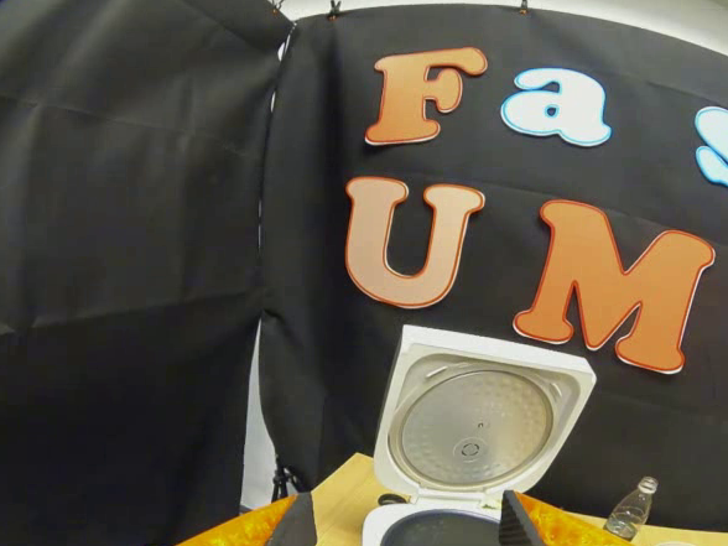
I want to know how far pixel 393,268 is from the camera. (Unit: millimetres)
approximately 877 millimetres
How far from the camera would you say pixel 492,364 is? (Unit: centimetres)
approximately 38.6 centimetres
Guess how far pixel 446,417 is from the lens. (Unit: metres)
approximately 0.406 metres
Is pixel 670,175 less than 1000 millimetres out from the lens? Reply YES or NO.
YES
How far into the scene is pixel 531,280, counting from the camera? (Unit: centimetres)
approximately 72.0 centimetres
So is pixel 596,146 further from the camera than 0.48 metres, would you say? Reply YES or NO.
YES
